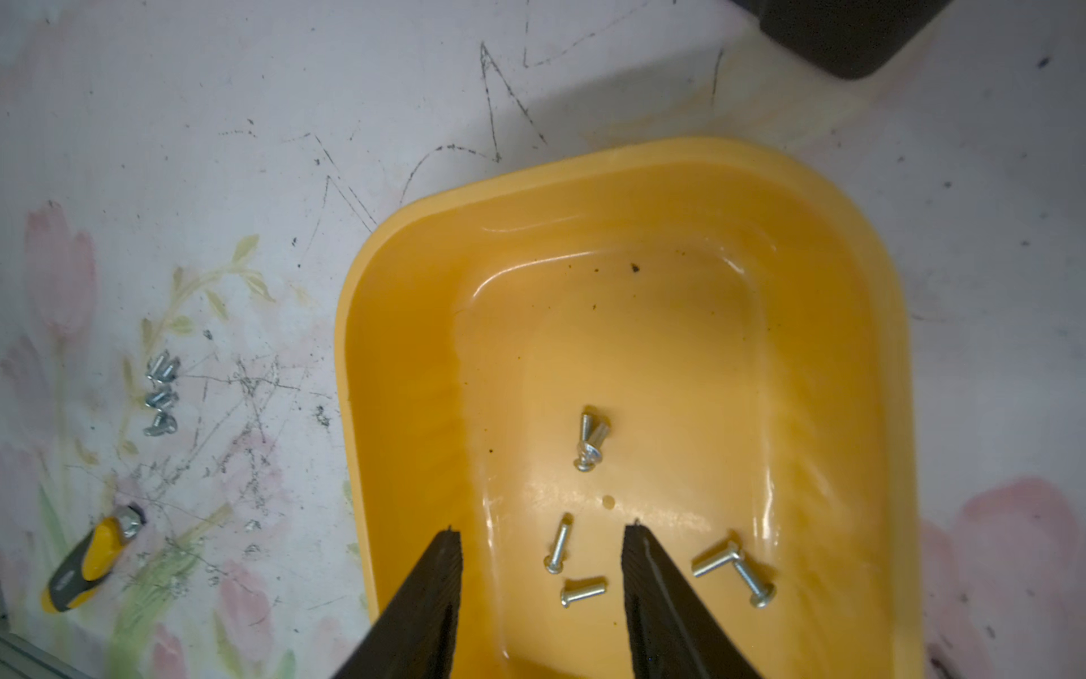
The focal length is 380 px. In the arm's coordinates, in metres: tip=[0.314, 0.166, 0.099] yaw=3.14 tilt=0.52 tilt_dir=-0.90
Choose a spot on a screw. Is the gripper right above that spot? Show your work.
Screw: pixel (552, 559)
Going straight down, the gripper lands at: (599, 442)
Offset right in the image ~ -0.022 m
Offset up in the image ~ -0.057 m
Image right, in the arm's axes = (cos(yaw), sin(yaw)) = (cos(3.14), sin(3.14)) = (-1.000, 0.002)
Image up, in the arm's axes = (-sin(yaw), cos(yaw)) = (-0.002, -1.000)
Move = offset right * image right + offset up * image up = -0.022 * (-1.000, 0.002) + (-0.057) * (-0.002, -1.000) = (0.022, 0.057) m
New position = tip + move = (0.314, 0.166) + (0.022, 0.057) = (0.336, 0.223) m
Distance to move = sqrt(0.022**2 + 0.057**2) = 0.061 m
Lined up (within 0.02 m)? 0.061 >= 0.02, so no
